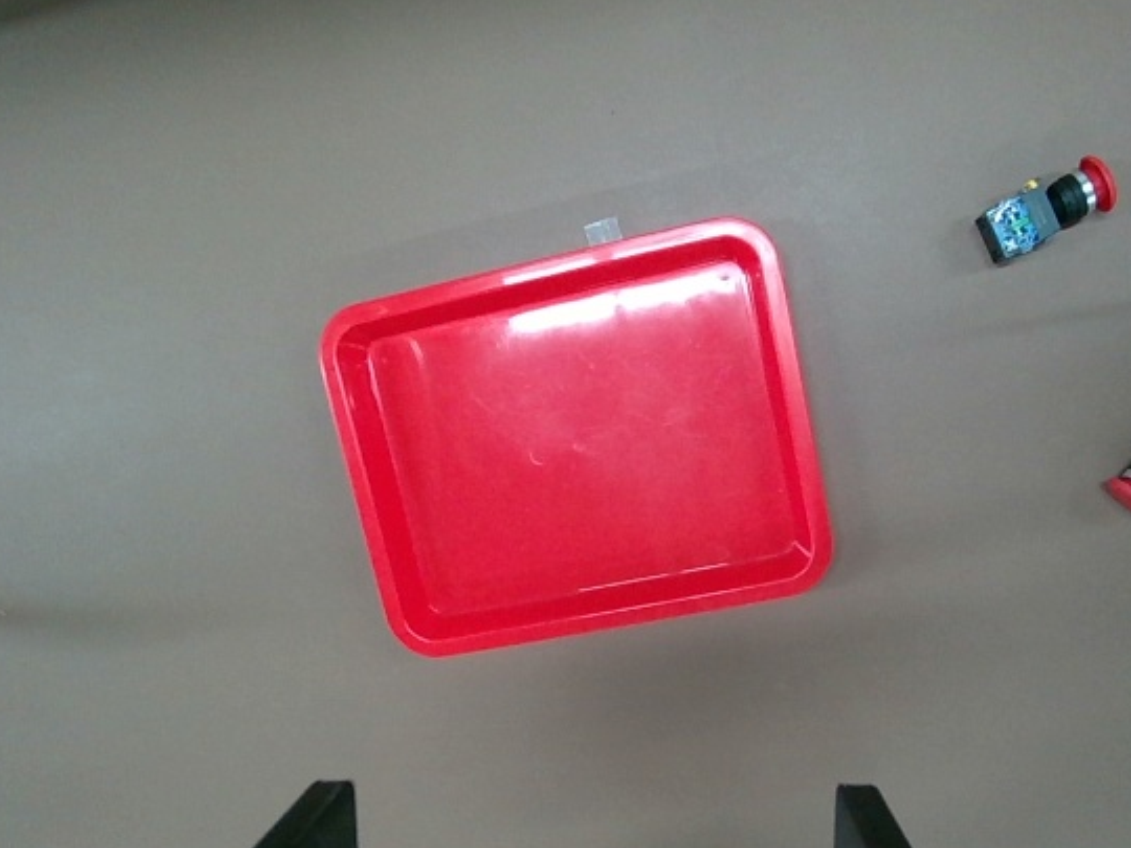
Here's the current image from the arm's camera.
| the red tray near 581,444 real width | 12.9in |
